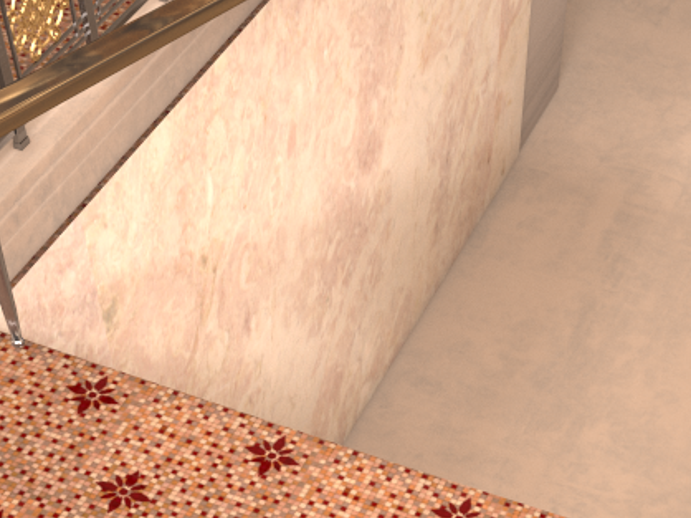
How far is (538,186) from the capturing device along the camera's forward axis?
9719mm

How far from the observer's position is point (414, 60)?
749cm

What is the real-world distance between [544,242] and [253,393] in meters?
3.20

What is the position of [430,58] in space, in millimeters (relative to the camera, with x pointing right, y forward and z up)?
(445, 7720, 999)

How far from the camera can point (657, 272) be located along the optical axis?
29.8 ft

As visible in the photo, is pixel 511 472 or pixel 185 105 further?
pixel 511 472

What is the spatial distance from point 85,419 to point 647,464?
444 centimetres

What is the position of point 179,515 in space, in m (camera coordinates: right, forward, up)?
(-0.45, 3.99, -0.69)

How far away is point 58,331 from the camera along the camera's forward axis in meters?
4.97

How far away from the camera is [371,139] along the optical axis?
7.22 metres

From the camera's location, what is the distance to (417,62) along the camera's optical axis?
7.54 m

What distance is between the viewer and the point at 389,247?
7918 millimetres

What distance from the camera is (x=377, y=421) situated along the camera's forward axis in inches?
323

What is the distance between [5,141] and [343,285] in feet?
9.68

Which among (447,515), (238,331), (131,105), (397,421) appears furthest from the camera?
(397,421)

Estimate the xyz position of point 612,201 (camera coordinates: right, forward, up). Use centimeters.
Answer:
(174, 960, 39)

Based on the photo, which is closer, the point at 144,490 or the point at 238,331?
the point at 144,490

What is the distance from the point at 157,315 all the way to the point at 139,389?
1282 mm

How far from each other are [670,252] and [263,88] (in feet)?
13.4

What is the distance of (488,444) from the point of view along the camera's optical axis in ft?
26.5

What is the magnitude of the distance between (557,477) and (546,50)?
3.24 metres

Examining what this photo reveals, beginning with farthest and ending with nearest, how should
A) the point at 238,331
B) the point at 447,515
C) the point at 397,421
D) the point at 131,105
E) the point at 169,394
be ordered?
the point at 397,421
the point at 238,331
the point at 131,105
the point at 169,394
the point at 447,515

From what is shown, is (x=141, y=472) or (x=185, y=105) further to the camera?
(x=185, y=105)
